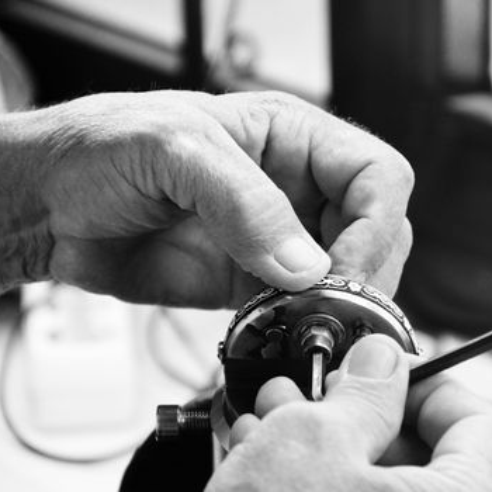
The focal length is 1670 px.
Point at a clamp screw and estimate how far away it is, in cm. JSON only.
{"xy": [180, 422], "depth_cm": 62.9}
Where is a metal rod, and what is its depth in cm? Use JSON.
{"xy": [474, 347], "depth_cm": 60.1}
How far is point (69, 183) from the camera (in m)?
0.702
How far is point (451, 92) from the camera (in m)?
0.935
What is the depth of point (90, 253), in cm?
75.1
